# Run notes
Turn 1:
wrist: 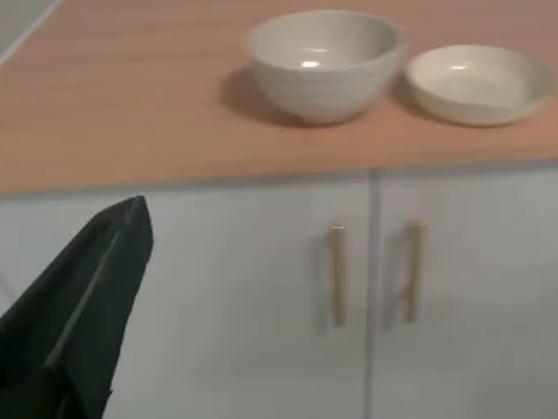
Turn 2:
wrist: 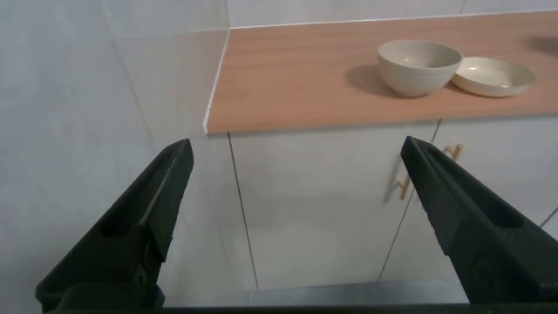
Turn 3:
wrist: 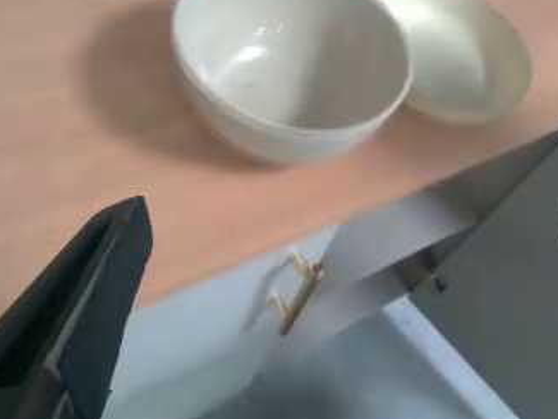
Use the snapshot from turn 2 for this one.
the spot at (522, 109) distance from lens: 50 cm
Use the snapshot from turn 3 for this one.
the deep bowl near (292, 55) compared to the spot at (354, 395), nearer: the deep bowl near (292, 55)
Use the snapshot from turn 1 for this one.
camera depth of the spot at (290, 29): 55 cm
